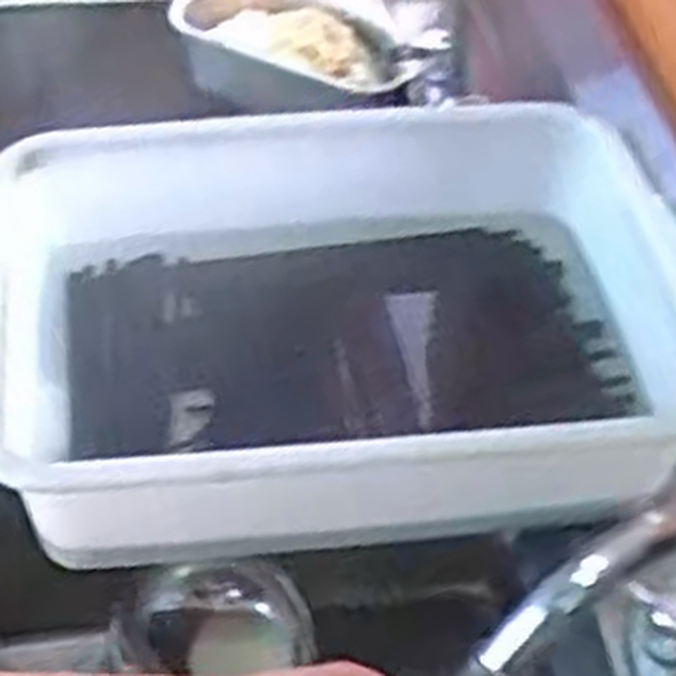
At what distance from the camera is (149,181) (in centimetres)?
82.8

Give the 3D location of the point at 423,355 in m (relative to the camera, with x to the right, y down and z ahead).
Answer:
(0.060, 0.013, 0.891)

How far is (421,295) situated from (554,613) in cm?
44.4

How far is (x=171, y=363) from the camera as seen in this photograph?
0.869m

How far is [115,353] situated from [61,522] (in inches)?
9.61

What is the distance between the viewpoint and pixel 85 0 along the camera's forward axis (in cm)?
113.0

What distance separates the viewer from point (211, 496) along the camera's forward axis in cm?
63.1

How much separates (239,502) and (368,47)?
1.795 ft

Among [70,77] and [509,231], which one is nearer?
[509,231]

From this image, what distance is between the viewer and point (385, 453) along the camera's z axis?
0.636m

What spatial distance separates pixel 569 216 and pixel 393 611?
0.293 m

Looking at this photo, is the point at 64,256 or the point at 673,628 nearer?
the point at 673,628

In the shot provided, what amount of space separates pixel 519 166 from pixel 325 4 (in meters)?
0.362

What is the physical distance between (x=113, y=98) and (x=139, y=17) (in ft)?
0.236

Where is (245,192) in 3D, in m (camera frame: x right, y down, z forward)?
(-0.061, -0.094, 0.842)

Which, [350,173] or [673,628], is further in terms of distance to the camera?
[350,173]

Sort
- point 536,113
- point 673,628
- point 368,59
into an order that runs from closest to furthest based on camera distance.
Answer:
point 673,628
point 536,113
point 368,59

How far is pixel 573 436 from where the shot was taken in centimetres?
64.9

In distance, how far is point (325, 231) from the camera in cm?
86.5

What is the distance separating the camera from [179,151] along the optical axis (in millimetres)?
822

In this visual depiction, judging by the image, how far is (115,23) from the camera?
1123 millimetres

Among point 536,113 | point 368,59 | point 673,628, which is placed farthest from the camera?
point 368,59

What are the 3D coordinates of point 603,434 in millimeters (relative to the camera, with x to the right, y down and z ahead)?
(137, 50, 650)
